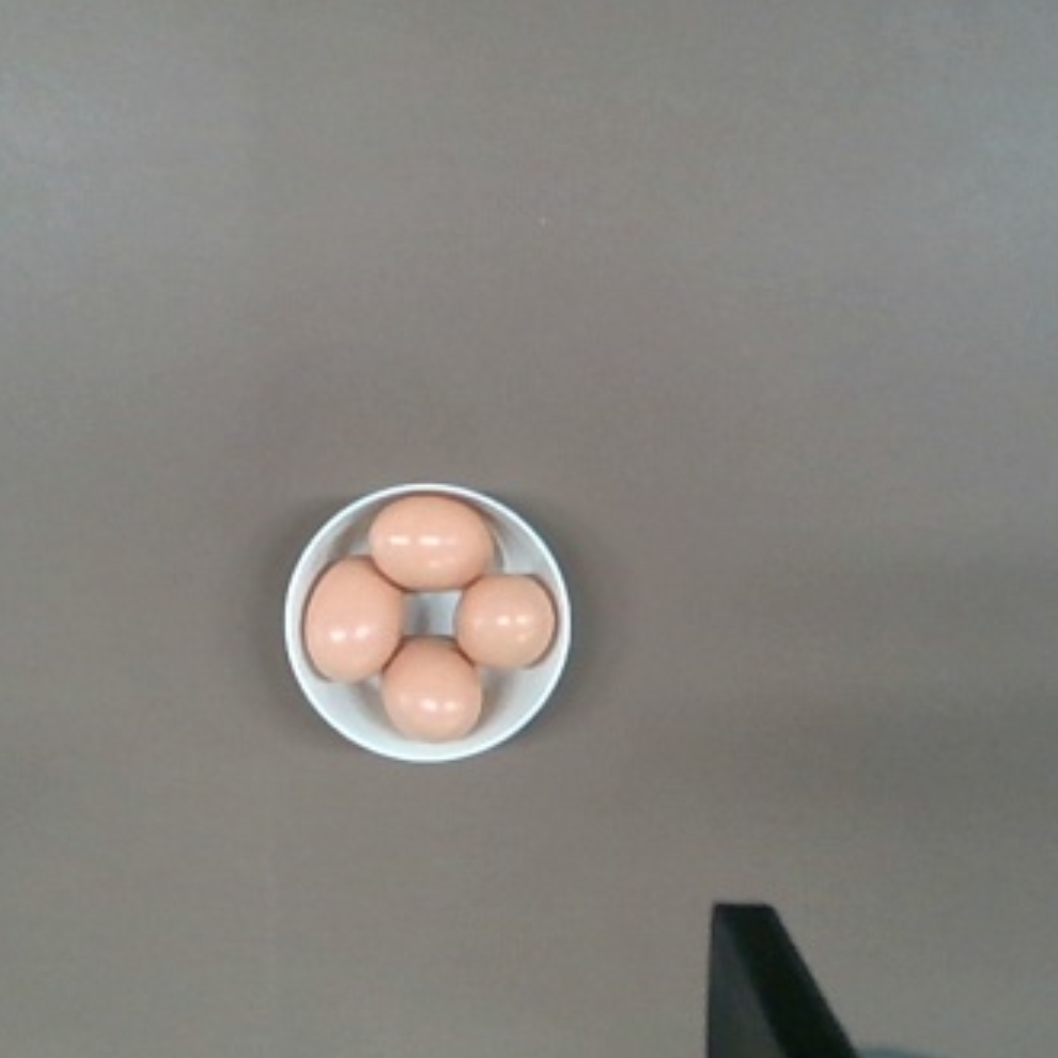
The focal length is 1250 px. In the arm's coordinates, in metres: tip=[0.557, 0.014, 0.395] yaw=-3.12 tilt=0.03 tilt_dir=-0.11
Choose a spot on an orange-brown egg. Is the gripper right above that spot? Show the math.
Orange-brown egg: at (354, 607)
Spot straight below the gripper: (432, 526)
Error right in the picture ≈ -0.033 m
Error up in the picture ≈ -0.033 m
Picture right, in the arm's axes = (cos(yaw), sin(yaw)) = (cos(-3.12), sin(-3.12)) = (-1.000, -0.022)
Picture up, in the arm's axes = (-sin(yaw), cos(yaw)) = (0.022, -1.000)
Move = error right × picture right + error up × picture up = -0.033 × (-1.000, -0.022) + (-0.033) × (0.022, -1.000) = (0.032, 0.034) m
Target = tip + move = (0.557, 0.014) + (0.032, 0.034) = (0.589, 0.048) m
Distance to move = √(0.032² + 0.034²) = 0.047 m
Lined up (within 0.02 m)? 0.047 ≥ 0.02, so no
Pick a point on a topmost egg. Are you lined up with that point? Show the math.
Topmost egg: at (434, 543)
Spot straight below the gripper: (432, 526)
Error right in the picture ≈ 0.001 m
Error up in the picture ≈ -0.007 m
Picture right, in the arm's axes = (cos(yaw), sin(yaw)) = (cos(-3.12), sin(-3.12)) = (-1.000, -0.022)
Picture up, in the arm's axes = (-sin(yaw), cos(yaw)) = (0.022, -1.000)
Move = error right × picture right + error up × picture up = 0.001 × (-1.000, -0.022) + (-0.007) × (0.022, -1.000) = (-0.001, 0.007) m
Target = tip + move = (0.557, 0.014) + (-0.001, 0.007) = (0.556, 0.021) m
Distance to move = √((-0.001)² + 0.007²) = 0.007 m
Lined up (within 0.02 m)? 0.007 < 0.02, so yes
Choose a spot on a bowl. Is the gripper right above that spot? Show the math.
Bowl: at (517, 694)
Spot straight below the gripper: (432, 526)
Error right in the picture ≈ 0.035 m
Error up in the picture ≈ -0.076 m
Picture right, in the arm's axes = (cos(yaw), sin(yaw)) = (cos(-3.12), sin(-3.12)) = (-1.000, -0.022)
Picture up, in the arm's axes = (-sin(yaw), cos(yaw)) = (0.022, -1.000)
Move = error right × picture right + error up × picture up = 0.035 × (-1.000, -0.022) + (-0.076) × (0.022, -1.000) = (-0.037, 0.075) m
Target = tip + move = (0.557, 0.014) + (-0.037, 0.075) = (0.520, 0.089) m
Distance to move = √((-0.037)² + 0.075²) = 0.084 m
Lined up (within 0.02 m)? 0.084 ≥ 0.02, so no
